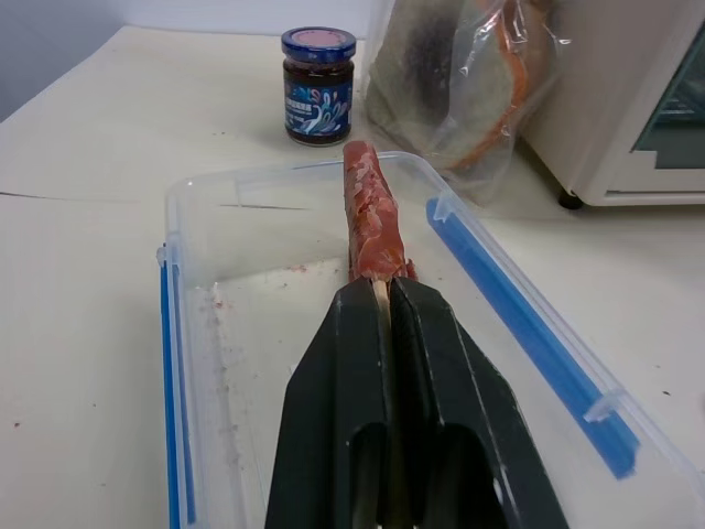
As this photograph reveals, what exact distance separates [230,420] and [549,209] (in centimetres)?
25.8

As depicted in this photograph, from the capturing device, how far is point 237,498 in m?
0.167

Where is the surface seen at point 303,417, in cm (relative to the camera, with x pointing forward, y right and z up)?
(6.2, -0.7, -2.1)

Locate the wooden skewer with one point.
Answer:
(381, 293)

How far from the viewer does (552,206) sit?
1.054 ft

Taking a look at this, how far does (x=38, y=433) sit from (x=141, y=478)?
0.170 ft

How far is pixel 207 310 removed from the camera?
23.0 centimetres

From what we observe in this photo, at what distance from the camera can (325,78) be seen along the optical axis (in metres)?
0.335

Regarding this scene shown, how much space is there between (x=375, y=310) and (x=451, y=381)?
0.066 ft

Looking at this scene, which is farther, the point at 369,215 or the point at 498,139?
the point at 498,139

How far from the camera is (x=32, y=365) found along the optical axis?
0.203 metres

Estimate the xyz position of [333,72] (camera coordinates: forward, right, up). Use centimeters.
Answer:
(33.3, -1.3, 14.9)

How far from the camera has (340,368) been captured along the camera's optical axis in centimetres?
6.5

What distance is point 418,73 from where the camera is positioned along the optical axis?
0.333 m

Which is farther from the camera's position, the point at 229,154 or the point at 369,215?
the point at 229,154

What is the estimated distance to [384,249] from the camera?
0.119 meters

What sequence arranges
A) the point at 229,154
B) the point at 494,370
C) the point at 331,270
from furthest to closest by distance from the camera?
the point at 229,154
the point at 331,270
the point at 494,370

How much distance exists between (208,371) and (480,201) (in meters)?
0.214
